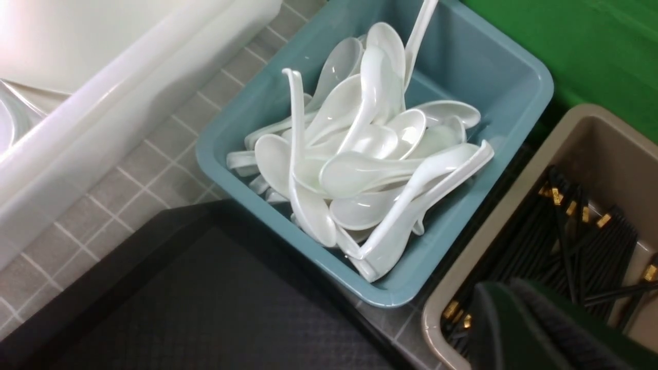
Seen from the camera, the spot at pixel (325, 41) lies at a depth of 47.0 centimetres.
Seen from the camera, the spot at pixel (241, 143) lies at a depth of 44.5 centimetres.
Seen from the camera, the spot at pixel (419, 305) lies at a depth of 46.9 centimetres.
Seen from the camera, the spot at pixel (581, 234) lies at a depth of 51.3 centimetres.
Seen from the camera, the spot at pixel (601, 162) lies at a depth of 49.8 centimetres.
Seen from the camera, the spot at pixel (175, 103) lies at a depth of 47.8 centimetres.
